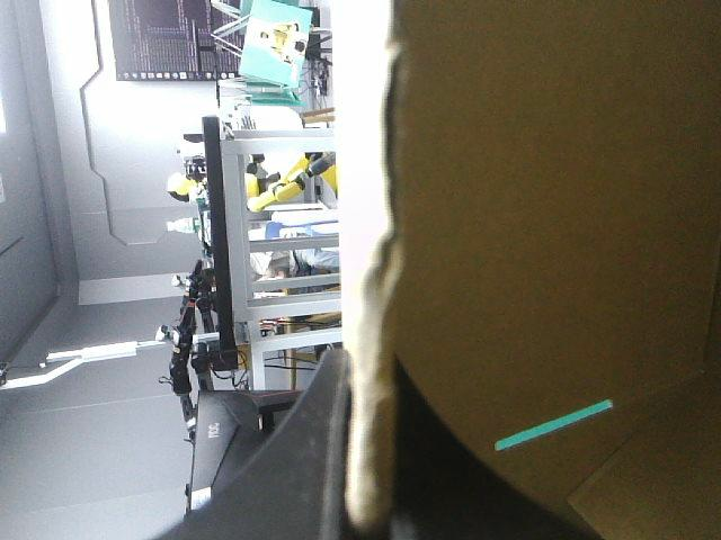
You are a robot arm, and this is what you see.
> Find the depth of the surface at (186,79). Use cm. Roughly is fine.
509 cm
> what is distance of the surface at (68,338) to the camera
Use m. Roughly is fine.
4.82 m
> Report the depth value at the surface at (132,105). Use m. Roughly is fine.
5.04 m
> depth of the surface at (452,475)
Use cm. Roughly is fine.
7 cm
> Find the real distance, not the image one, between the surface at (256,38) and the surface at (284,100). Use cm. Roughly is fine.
44 cm
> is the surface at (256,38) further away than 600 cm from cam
no
